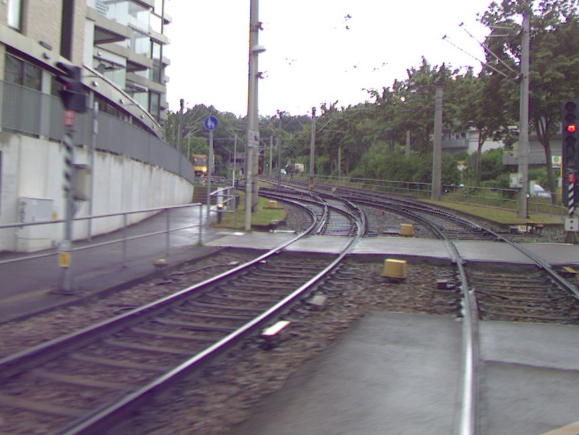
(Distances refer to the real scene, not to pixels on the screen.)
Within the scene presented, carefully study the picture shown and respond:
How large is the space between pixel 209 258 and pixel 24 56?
7.99 m

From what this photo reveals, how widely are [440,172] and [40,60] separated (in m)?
29.7

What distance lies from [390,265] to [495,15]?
23.7 meters

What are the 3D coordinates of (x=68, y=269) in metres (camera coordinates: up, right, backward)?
(-0.84, -3.63, -10.73)

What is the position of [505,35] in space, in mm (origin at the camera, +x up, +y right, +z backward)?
(7860, 9465, -31913)

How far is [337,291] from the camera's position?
10615mm

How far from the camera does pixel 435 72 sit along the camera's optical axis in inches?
2017

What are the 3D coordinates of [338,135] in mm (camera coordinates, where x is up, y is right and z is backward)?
(9284, 5466, -81386)

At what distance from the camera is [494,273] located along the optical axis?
13.1 metres

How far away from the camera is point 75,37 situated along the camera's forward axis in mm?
19860

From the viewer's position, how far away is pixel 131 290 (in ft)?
32.2

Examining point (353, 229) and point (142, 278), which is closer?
point (142, 278)

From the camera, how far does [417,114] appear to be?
5307cm

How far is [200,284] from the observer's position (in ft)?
33.2

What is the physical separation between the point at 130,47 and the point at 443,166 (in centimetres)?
2606

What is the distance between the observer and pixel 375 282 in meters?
11.5

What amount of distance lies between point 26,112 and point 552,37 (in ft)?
85.8

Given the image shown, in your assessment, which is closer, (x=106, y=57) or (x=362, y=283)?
(x=362, y=283)

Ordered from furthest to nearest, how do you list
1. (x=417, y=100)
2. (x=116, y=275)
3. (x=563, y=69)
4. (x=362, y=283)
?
(x=417, y=100), (x=563, y=69), (x=362, y=283), (x=116, y=275)

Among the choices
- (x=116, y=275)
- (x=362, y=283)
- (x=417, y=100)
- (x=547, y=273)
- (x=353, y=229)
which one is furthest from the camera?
(x=417, y=100)

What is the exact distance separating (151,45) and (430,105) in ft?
77.4

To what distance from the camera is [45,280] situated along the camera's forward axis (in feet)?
31.5

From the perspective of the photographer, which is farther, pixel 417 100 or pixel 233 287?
pixel 417 100
